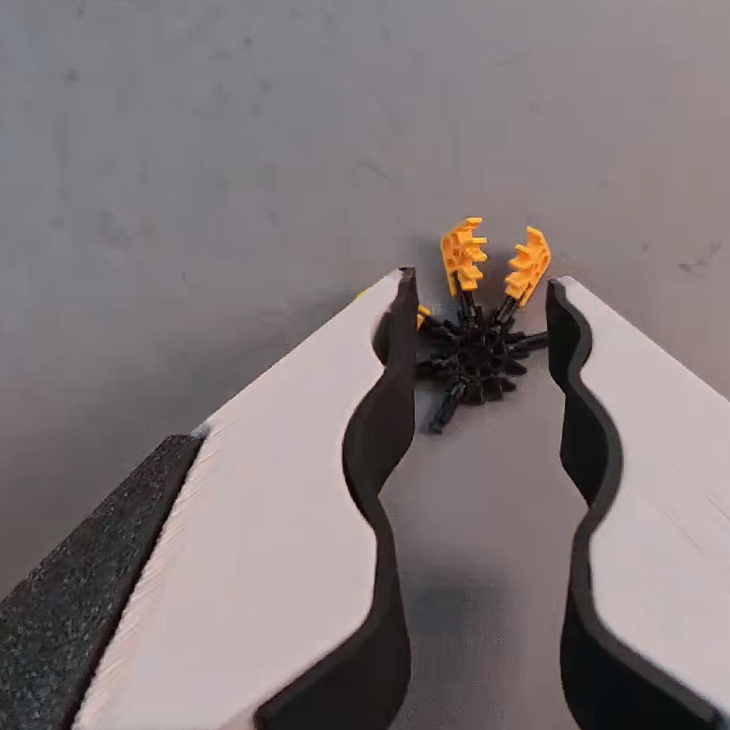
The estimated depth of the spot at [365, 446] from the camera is 3.9 in.
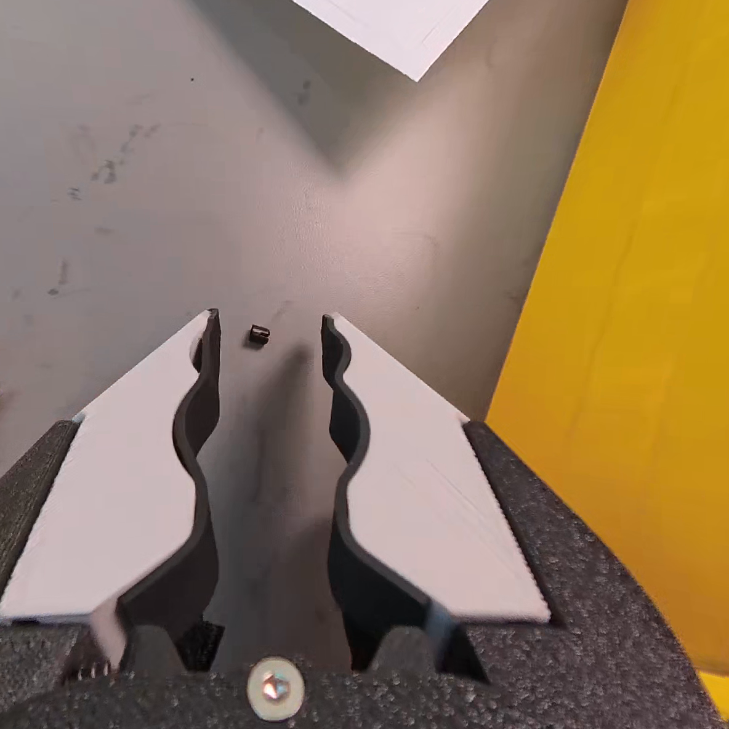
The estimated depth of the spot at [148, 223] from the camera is 5.9 in.
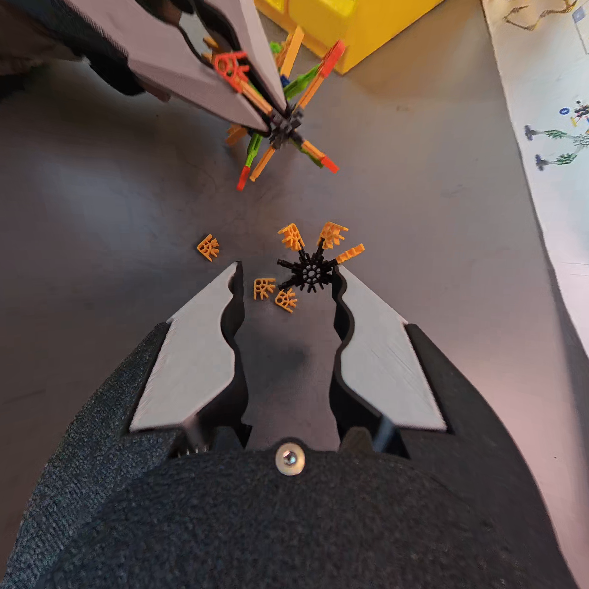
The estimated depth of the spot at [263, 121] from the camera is 5.0 in.
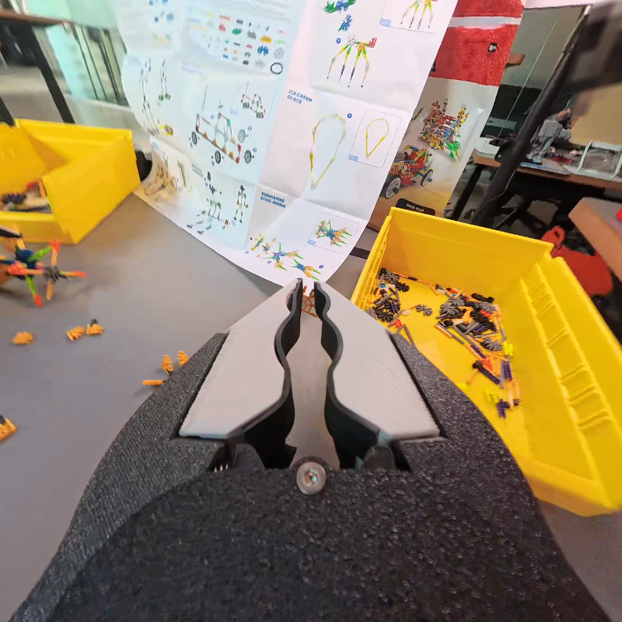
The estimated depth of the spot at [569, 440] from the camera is 8.4 in.
